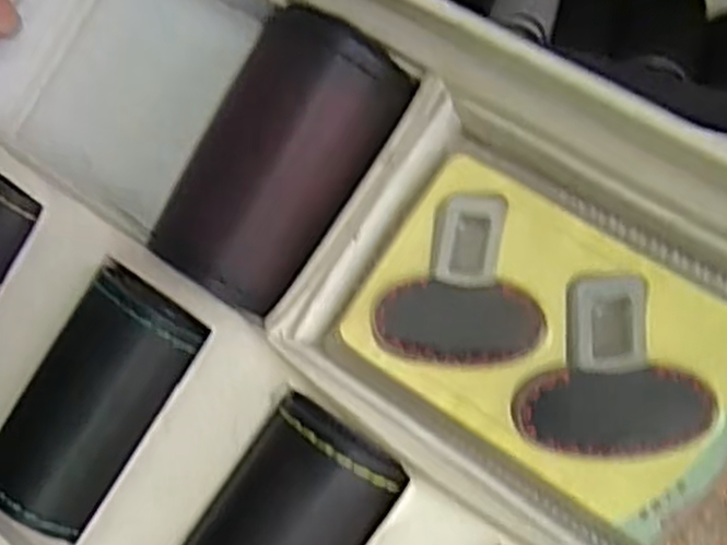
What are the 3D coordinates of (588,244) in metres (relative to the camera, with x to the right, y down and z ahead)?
(0.079, -0.007, 0.304)

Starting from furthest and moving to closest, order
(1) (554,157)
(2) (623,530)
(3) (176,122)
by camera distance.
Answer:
1. (3) (176,122)
2. (1) (554,157)
3. (2) (623,530)

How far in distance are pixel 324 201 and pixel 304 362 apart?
0.061 metres

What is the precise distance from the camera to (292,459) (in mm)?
300

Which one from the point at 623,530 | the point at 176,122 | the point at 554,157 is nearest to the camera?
the point at 623,530

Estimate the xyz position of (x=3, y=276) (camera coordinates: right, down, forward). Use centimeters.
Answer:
(-15.7, 0.2, 34.1)

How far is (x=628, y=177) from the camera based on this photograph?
0.976 ft

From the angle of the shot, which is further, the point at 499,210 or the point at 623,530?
the point at 499,210

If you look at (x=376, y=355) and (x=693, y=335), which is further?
(x=376, y=355)

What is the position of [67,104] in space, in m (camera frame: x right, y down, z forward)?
(-0.146, -0.080, 0.402)

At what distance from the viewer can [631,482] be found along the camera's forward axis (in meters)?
0.282

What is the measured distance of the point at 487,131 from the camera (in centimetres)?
32.6

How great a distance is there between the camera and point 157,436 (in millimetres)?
311

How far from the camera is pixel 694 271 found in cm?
29.8

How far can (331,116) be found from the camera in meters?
0.311

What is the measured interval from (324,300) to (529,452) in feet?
0.316

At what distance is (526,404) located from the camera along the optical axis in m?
0.294

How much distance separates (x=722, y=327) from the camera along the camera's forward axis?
284 millimetres

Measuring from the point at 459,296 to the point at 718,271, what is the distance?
87 mm

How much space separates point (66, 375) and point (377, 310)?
0.129 metres

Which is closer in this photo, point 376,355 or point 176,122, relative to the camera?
point 376,355

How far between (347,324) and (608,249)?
0.098 m

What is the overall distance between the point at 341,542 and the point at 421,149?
15.2 centimetres
